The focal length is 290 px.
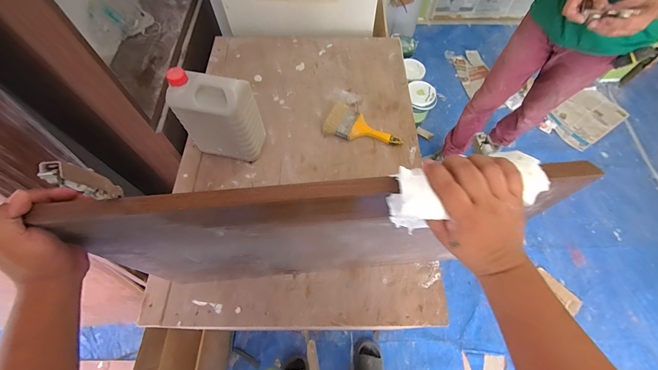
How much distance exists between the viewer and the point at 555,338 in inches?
10.91

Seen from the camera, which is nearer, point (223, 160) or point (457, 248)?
point (457, 248)

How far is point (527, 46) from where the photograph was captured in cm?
104.8

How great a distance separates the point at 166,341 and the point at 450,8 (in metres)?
2.72

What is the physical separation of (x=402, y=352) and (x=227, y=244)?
111.6 centimetres

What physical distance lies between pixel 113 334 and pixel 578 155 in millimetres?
2607

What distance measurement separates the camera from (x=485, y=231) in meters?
0.30

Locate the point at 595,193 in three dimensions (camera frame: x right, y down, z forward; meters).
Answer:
(1.476, 0.047, 1.604)

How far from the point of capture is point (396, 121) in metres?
0.86

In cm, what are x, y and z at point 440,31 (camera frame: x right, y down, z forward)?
(87.0, -119.1, 225.6)

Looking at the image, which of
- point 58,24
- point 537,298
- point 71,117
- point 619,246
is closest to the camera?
point 537,298

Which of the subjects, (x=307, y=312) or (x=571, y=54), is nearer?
(x=307, y=312)

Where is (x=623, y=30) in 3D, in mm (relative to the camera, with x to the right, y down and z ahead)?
(727, -381, 716)

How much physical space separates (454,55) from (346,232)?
7.045 feet

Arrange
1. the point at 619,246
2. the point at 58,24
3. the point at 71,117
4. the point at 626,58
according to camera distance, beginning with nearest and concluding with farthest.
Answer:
the point at 58,24
the point at 71,117
the point at 626,58
the point at 619,246

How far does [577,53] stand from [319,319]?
1.16m

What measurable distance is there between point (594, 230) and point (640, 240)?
0.22m

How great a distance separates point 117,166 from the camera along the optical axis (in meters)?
0.90

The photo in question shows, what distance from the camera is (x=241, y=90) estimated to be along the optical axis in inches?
24.67

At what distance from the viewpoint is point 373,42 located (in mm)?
1021

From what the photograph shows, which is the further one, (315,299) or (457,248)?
(315,299)

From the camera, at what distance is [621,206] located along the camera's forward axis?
1.56 metres

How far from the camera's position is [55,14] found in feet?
1.79
